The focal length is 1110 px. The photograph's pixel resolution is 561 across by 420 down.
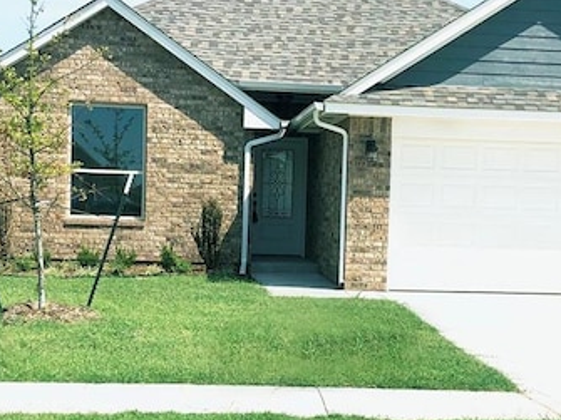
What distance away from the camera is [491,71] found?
698 inches

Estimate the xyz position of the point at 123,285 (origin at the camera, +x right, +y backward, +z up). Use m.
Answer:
(-2.48, -17.42, -1.19)

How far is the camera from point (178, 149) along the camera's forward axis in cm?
1984

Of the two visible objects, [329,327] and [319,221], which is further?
[319,221]

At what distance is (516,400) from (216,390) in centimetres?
249

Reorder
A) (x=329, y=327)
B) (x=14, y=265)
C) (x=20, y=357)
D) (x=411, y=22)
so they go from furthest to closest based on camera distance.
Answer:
1. (x=411, y=22)
2. (x=14, y=265)
3. (x=329, y=327)
4. (x=20, y=357)

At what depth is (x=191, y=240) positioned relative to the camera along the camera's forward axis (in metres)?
19.9

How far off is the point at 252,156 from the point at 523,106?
6.21 meters

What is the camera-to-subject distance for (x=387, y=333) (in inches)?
480

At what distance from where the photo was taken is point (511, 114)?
16.9 meters

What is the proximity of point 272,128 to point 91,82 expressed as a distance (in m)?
3.28

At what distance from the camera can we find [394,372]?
1003 cm

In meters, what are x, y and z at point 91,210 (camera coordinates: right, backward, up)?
(-3.40, -19.98, 0.00)

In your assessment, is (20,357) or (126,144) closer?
(20,357)

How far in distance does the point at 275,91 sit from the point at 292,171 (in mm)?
3288

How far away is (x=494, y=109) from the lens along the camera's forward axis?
1692 centimetres

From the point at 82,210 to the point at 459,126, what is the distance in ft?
23.1

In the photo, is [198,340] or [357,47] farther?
[357,47]

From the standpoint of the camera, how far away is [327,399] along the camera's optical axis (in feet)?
29.2

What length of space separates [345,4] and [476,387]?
1642cm

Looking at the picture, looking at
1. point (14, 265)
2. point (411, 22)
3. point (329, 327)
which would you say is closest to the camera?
point (329, 327)

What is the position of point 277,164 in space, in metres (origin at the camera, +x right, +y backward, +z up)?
(-0.07, -24.25, 0.98)

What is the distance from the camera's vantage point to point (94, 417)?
7895mm
